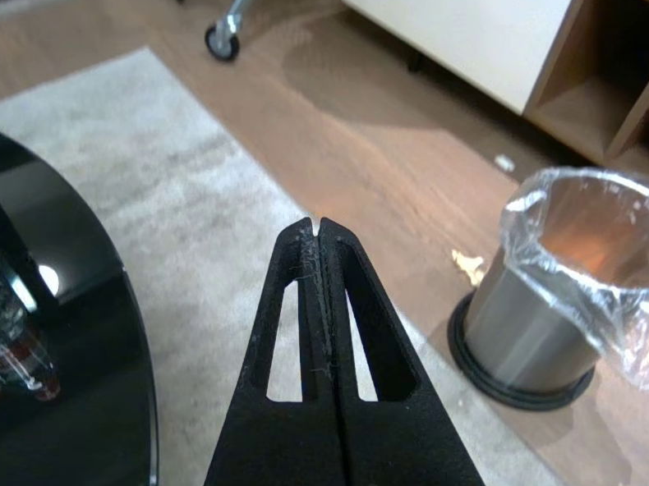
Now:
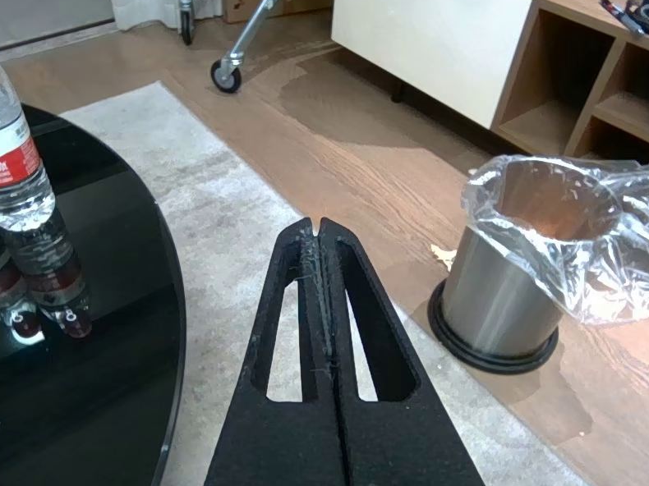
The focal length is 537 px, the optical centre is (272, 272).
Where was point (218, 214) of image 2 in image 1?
[213, 212]
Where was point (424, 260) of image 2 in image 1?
[444, 270]
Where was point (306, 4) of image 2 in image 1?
out of view
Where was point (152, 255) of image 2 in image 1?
[116, 357]
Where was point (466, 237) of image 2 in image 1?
[499, 265]
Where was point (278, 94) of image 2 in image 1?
[281, 63]
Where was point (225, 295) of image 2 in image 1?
[221, 312]
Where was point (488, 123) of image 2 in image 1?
[521, 107]
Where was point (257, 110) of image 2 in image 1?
[257, 82]
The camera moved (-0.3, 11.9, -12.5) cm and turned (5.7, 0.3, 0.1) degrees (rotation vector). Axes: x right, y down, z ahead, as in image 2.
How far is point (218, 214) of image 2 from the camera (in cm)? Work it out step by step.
Match in image 1: (213, 212)
Lens distortion: small
With the camera's turn undone = (213, 212) rotated by (-5.7, -0.3, -0.1) degrees = (210, 266)
Parallax in y = 266 - 214 = 52 px
Pixels from centre = 266 - 272 = -6 px
Depth = (focal length * move down - pixels from centre * move ahead) / parallax = (537 * 11.9 - (-6) * (-12.5)) / 52 = (6390.3 - 75) / 52 = 6315.3 / 52 = 121.4 cm
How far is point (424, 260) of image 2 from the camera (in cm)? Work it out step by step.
Match in image 1: (444, 270)
Lens distortion: small
With the camera's turn undone = (444, 270) rotated by (-5.7, -0.3, -0.1) degrees = (442, 323)
Parallax in y = 323 - 260 = 63 px
Pixels from centre = 323 - 272 = 51 px
Depth = (focal length * move down - pixels from centre * move ahead) / parallax = (537 * 11.9 - 51 * (-12.5)) / 63 = (6390.3 - (-637.5)) / 63 = 7027.8 / 63 = 111.6 cm
